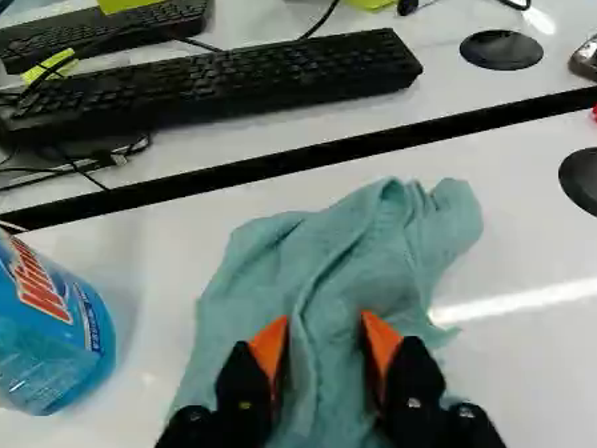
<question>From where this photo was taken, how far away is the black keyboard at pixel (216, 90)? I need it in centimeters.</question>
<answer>roughly 35.8 centimeters</answer>
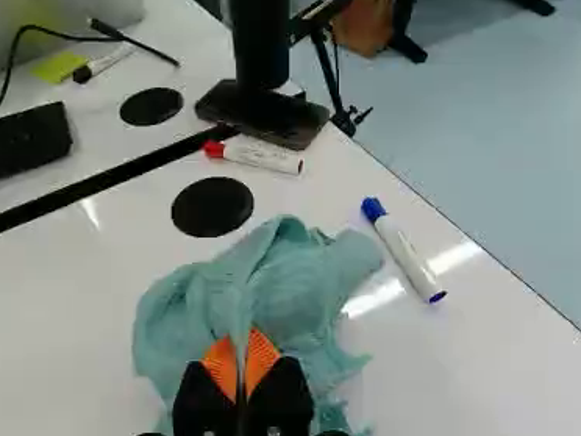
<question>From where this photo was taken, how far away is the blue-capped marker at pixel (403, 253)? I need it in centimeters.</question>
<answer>roughly 35.0 centimeters</answer>
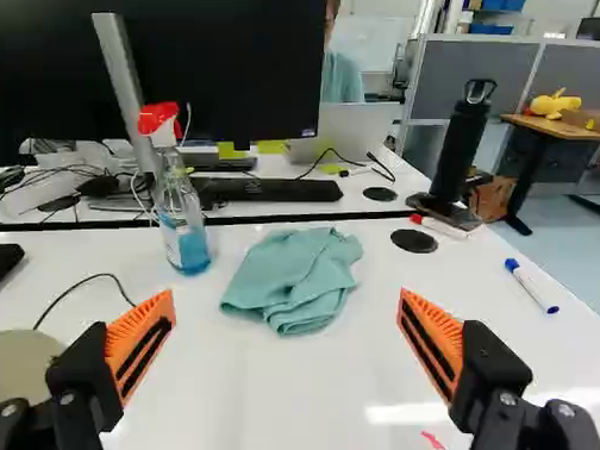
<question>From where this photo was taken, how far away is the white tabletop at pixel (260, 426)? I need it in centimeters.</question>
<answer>roughly 27.7 centimeters</answer>
